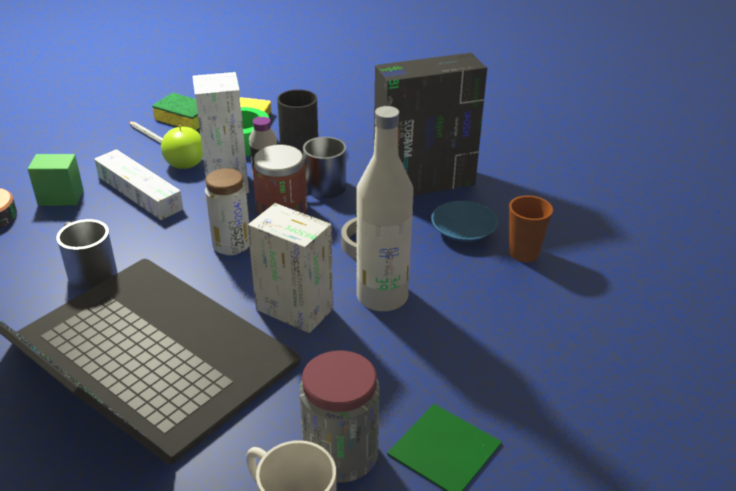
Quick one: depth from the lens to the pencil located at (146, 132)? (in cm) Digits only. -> 159
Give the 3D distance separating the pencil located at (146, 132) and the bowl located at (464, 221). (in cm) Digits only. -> 65
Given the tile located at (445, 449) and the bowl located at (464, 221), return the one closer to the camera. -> tile
